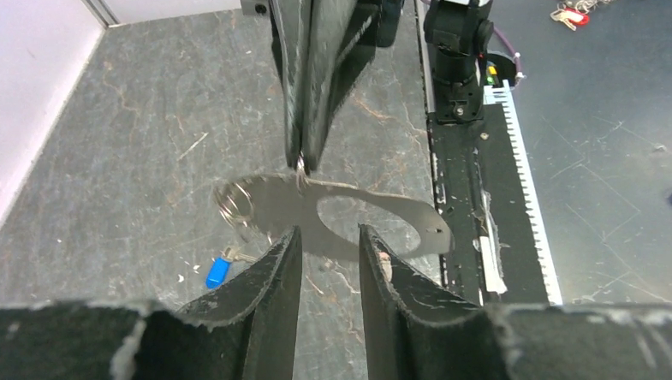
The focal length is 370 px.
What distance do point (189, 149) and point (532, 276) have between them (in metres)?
0.543

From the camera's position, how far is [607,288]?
0.420m

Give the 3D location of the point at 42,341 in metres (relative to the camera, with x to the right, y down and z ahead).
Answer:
(-0.025, 0.013, 0.031)

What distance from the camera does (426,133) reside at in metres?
0.567

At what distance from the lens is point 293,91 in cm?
13.3

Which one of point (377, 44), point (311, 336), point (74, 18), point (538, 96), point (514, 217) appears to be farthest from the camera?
point (74, 18)

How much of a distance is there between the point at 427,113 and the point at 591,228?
10.78 inches

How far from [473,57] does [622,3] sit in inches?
12.75

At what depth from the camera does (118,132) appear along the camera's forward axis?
0.672 meters

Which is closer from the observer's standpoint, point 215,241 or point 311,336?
point 311,336

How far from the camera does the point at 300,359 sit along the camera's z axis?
0.437 m

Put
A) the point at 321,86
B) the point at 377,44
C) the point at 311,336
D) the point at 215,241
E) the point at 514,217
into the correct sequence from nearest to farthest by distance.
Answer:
the point at 321,86, the point at 377,44, the point at 311,336, the point at 514,217, the point at 215,241

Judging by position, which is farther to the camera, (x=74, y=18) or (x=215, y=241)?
(x=74, y=18)

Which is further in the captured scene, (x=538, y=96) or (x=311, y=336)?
(x=538, y=96)

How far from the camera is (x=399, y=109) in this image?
0.596 m

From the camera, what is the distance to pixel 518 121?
1.798 feet

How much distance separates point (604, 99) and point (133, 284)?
2.402 ft

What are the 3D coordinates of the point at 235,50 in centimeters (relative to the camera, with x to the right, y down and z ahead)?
(-20.0, -27.8, 73.3)

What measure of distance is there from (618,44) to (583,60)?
0.065 m

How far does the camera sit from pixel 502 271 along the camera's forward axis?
1.463 ft

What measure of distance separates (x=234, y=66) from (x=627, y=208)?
2.188 ft

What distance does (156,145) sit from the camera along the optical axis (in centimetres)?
64.1

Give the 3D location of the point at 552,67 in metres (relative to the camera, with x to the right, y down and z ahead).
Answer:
(0.346, -0.197, 0.588)
